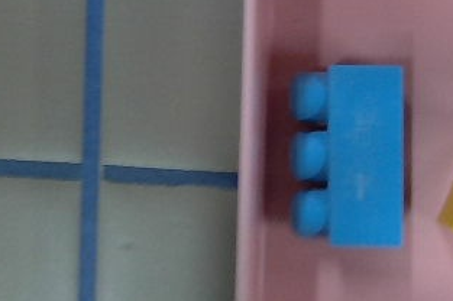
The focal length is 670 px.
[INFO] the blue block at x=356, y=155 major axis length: 4 inches.
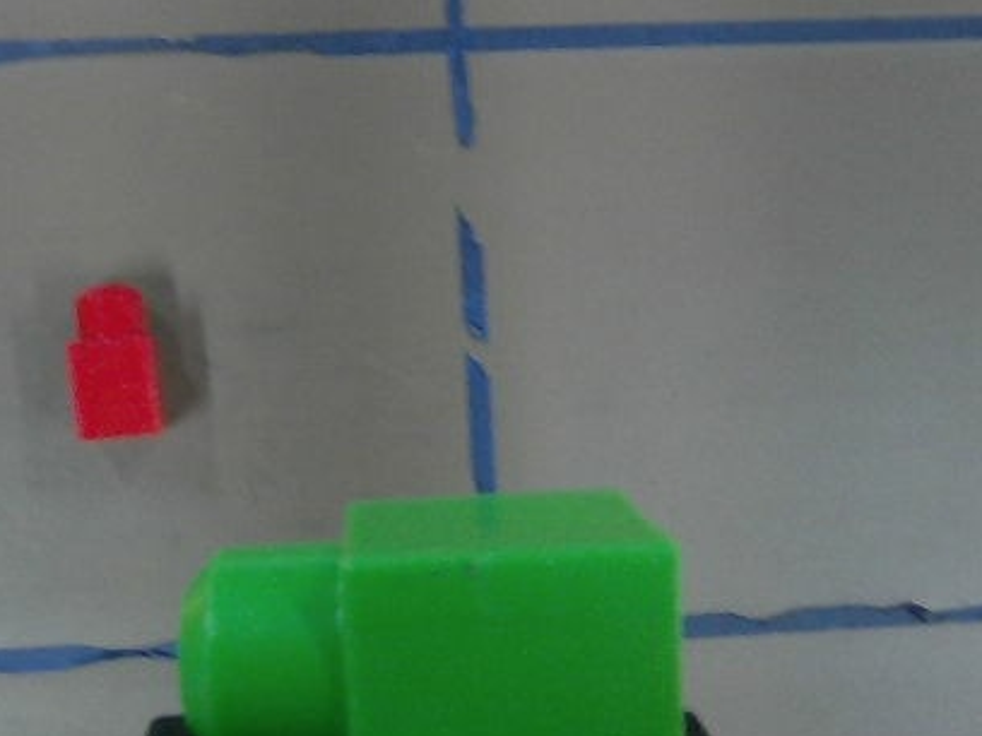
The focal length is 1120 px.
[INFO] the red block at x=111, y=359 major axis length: 2 inches.
